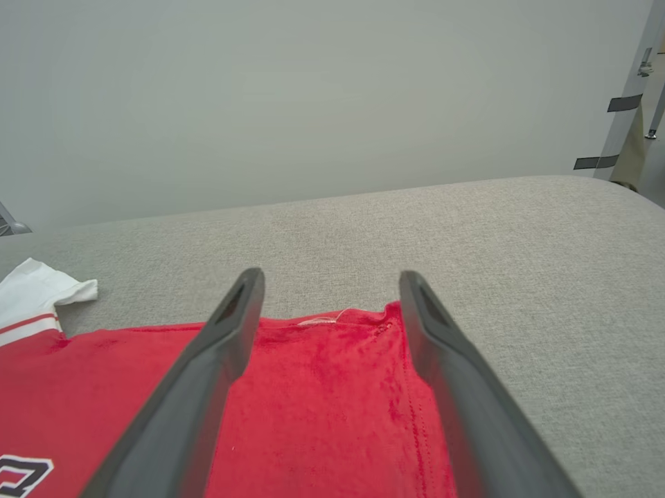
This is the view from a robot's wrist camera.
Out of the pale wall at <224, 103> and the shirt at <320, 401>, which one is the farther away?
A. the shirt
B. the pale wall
B
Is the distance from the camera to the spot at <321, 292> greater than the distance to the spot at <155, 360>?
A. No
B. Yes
B
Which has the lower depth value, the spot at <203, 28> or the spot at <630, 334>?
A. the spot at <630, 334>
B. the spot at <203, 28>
A
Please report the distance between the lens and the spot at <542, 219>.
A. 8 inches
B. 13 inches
B
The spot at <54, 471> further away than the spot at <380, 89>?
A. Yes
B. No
B
